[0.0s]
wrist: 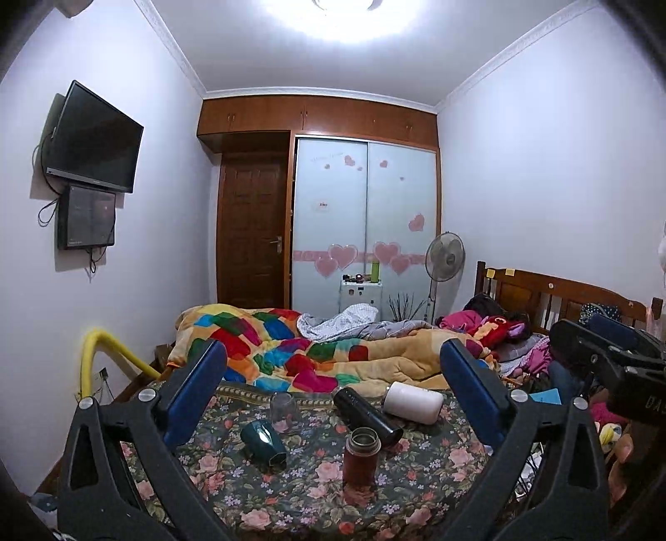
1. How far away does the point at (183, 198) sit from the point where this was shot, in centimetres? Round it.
Roughly 205 cm.
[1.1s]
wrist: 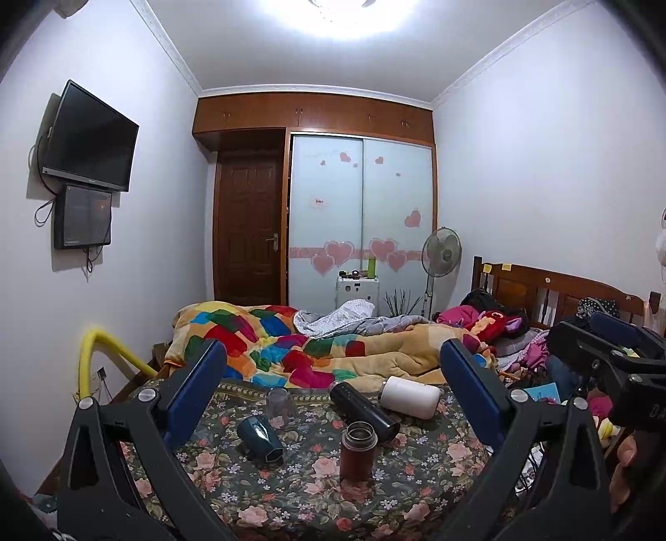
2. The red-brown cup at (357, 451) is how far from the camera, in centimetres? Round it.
Roughly 32 cm.
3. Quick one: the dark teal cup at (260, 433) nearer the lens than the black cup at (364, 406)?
Yes.
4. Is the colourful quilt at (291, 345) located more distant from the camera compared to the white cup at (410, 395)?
Yes.
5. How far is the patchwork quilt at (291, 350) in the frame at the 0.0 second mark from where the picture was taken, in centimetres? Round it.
Roughly 105 cm.
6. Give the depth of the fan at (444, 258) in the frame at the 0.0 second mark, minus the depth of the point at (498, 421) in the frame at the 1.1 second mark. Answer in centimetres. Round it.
192 cm.
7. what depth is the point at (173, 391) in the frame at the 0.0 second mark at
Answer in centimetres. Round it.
Roughly 8 cm.
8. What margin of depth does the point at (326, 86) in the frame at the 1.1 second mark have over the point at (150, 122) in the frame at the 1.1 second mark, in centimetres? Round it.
Roughly 86 cm.
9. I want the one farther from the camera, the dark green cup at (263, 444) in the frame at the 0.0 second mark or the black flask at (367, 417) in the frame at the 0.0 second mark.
The black flask.
